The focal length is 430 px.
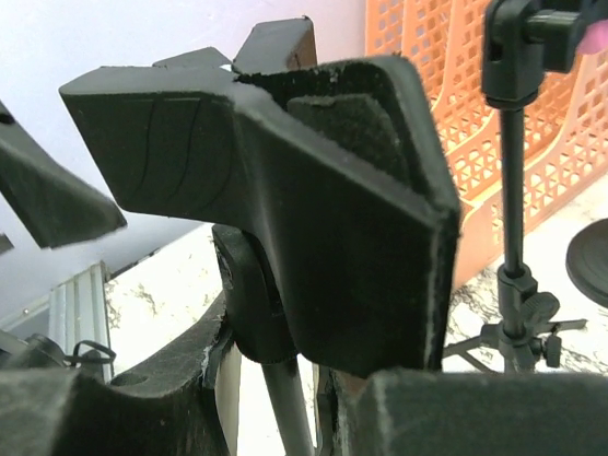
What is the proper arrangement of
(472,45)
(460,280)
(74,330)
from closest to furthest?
1. (460,280)
2. (472,45)
3. (74,330)

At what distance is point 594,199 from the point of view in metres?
0.467

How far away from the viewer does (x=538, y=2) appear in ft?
0.504

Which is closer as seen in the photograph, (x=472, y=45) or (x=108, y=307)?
(x=472, y=45)

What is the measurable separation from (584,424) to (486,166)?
1.707 ft

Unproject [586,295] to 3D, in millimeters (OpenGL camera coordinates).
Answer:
(259, -62, -390)

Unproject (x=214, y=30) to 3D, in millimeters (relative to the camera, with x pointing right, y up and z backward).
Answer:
(-124, 275, -599)

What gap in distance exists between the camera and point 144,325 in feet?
1.842

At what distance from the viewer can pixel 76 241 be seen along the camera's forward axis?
19.9cm

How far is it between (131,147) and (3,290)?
728mm

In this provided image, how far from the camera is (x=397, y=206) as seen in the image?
5.2 cm

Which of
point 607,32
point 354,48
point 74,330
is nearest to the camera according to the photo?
point 607,32

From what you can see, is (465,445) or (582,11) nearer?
(465,445)

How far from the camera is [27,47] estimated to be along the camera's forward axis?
0.518m

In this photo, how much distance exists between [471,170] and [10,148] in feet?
1.475

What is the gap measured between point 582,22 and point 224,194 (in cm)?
13.6

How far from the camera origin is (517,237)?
0.746ft

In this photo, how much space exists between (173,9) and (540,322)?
1.839 feet

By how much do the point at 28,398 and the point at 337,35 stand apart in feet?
2.364

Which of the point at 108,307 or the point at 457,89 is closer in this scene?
the point at 457,89

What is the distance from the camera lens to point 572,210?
466 millimetres

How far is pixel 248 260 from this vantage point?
9.4cm

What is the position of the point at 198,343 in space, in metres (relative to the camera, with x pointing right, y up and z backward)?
(-0.023, -0.026, -0.094)
